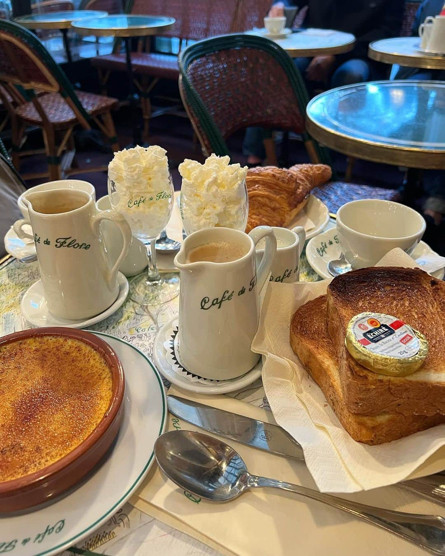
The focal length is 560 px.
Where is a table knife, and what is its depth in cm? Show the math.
Pixel: (236, 427)
Edge pixels: (167, 402), (303, 453)
Size in pixels = sqrt((303 - 167)^2 + (453 - 402)^2) = 145 px
Physical size: about 9.7 cm
Depth = focal length * physical size / size in pixels = 560 * 9.7 / 145 = 37.5 cm
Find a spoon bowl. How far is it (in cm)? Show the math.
Pixel: (201, 465)
Edge pixels: (155, 441), (246, 487)
Size in pixels = sqrt((246 - 155)^2 + (487 - 441)^2) = 102 px
Physical size: about 6.3 cm
Depth = focal length * physical size / size in pixels = 560 * 6.3 / 102 = 34.6 cm
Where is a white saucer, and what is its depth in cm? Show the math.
Pixel: (186, 376)
Edge pixels: (153, 349), (242, 387)
Size in pixels = sqrt((242 - 153)^2 + (387 - 349)^2) = 97 px
Physical size: about 7.1 cm
Depth = focal length * physical size / size in pixels = 560 * 7.1 / 97 = 41.0 cm
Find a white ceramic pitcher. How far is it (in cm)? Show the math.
Pixel: (221, 304)
Edge pixels: (209, 377), (233, 230)
Size in pixels = sqrt((233 - 209)^2 + (377 - 230)^2) = 149 px
Physical size: about 10.4 cm
Depth = focal length * physical size / size in pixels = 560 * 10.4 / 149 = 39.1 cm
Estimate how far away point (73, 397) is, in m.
0.360
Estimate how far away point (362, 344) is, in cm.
35.4
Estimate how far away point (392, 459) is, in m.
0.339
